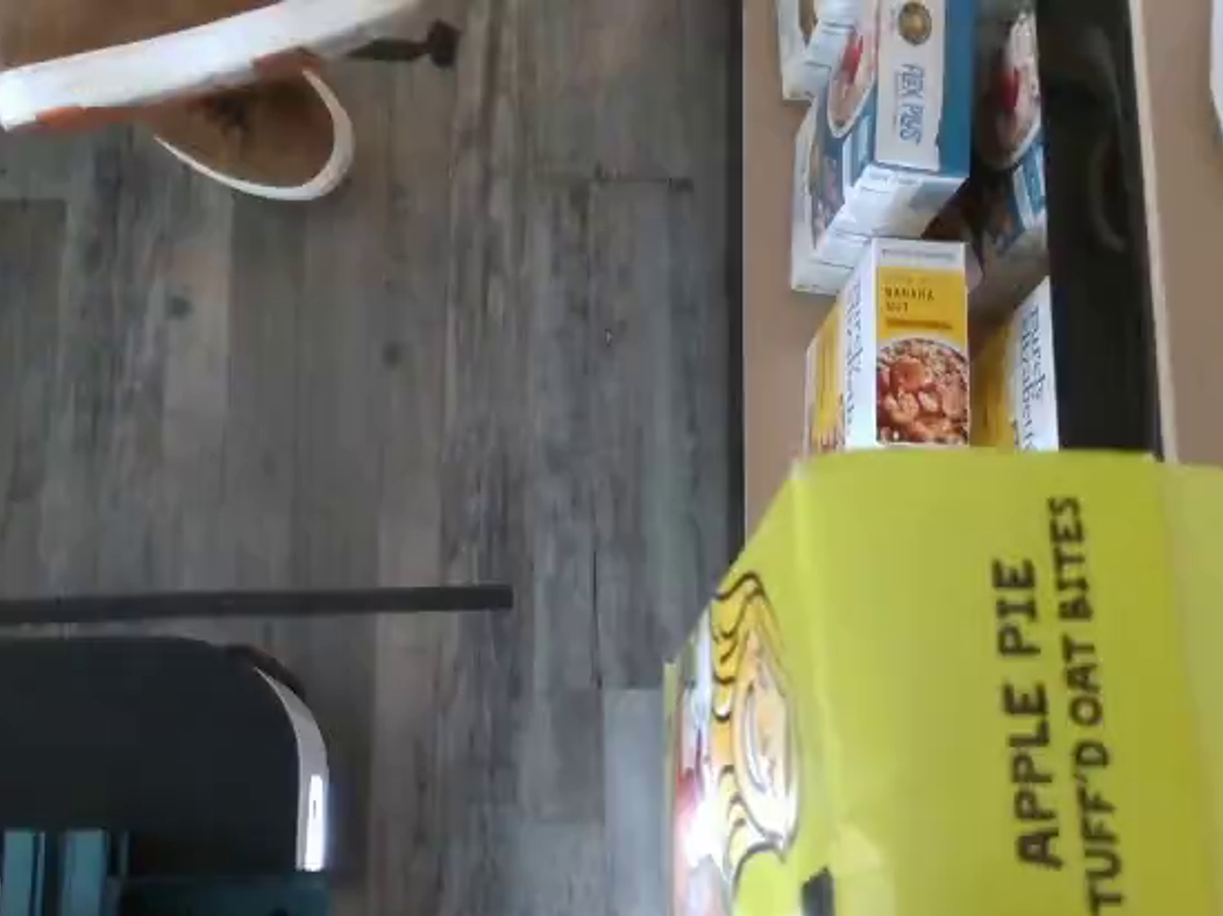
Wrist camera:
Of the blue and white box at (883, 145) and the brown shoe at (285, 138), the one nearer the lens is the blue and white box.
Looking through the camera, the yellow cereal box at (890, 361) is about 809 millimeters away.
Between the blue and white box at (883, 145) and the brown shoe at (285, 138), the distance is 474 millimeters.
